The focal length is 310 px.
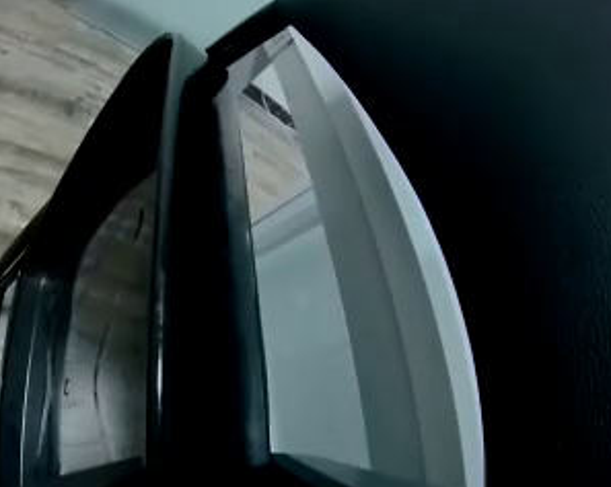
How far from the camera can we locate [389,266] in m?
0.210

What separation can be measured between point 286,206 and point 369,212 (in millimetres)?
893

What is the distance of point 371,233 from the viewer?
0.750 ft

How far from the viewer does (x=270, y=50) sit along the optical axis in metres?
0.417

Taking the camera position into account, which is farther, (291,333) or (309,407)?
(291,333)

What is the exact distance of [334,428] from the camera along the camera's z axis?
31.09 inches

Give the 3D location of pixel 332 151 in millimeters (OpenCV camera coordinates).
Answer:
(24, -81, 280)

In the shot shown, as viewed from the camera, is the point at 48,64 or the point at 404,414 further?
the point at 48,64

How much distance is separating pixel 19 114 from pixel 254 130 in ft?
4.359

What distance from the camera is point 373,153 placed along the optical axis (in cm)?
23.8

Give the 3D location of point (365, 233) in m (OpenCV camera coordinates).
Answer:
(0.043, -0.008, 0.233)

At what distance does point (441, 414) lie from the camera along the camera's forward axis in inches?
6.31

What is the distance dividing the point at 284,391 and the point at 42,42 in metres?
1.602

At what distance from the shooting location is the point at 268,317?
41.20 inches

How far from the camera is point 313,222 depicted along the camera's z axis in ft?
3.225

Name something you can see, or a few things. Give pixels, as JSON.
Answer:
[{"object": "chair", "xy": [186, 259]}]

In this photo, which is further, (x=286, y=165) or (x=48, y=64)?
(x=286, y=165)

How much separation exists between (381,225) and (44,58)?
4.471 ft
